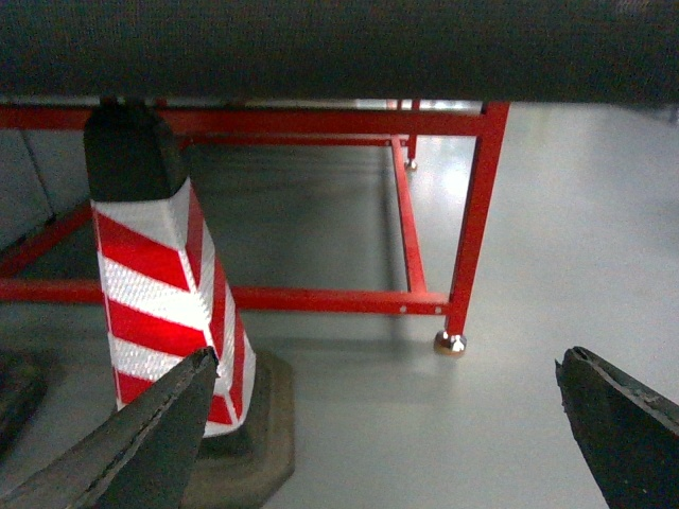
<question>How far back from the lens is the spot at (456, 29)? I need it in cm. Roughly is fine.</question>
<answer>around 19 centimeters</answer>
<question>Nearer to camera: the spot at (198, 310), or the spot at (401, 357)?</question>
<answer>the spot at (198, 310)</answer>
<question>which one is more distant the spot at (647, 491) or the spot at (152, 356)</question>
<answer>the spot at (152, 356)</answer>
